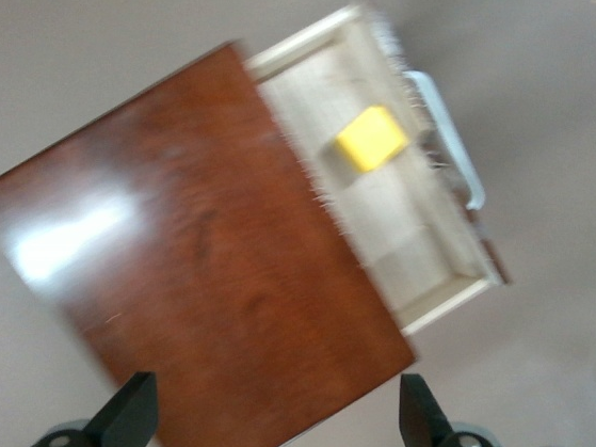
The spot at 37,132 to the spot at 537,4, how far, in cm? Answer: 72.0
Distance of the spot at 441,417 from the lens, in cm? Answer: 11.6
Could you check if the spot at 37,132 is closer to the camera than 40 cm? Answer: no
